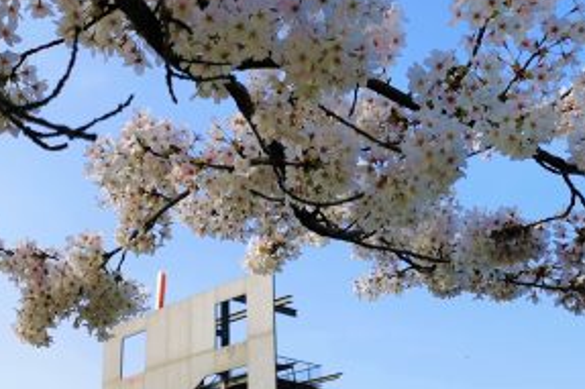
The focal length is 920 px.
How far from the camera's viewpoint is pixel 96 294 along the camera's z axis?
14.7 feet

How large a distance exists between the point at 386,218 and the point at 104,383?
2178 cm

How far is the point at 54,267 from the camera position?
4570 mm

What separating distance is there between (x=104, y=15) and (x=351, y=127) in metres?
0.84

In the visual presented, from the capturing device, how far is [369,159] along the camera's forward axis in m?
3.23

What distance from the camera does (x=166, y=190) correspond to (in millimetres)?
4414

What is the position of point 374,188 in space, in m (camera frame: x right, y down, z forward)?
(0.26, -0.02, 3.04)

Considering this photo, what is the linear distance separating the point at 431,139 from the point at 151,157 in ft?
5.88

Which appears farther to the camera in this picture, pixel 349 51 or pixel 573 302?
pixel 573 302

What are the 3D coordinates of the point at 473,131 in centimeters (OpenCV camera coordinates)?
(54, -19, 285)

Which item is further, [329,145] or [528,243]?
[528,243]

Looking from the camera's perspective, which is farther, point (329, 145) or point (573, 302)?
point (573, 302)

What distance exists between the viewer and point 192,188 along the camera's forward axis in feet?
13.8

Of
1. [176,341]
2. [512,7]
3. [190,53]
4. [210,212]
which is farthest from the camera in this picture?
[176,341]

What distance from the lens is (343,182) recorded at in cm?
305

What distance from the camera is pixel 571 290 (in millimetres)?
5042

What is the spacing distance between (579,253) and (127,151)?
2.44 meters

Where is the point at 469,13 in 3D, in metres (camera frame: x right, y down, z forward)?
(0.59, -0.61, 3.20)

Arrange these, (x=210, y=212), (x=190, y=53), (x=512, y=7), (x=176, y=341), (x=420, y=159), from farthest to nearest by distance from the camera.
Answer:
(x=176, y=341) > (x=210, y=212) > (x=512, y=7) > (x=420, y=159) > (x=190, y=53)

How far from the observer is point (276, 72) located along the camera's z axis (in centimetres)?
259

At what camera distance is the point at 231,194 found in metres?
3.62

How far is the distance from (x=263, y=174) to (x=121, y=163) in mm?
995

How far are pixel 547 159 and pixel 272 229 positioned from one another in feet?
6.74
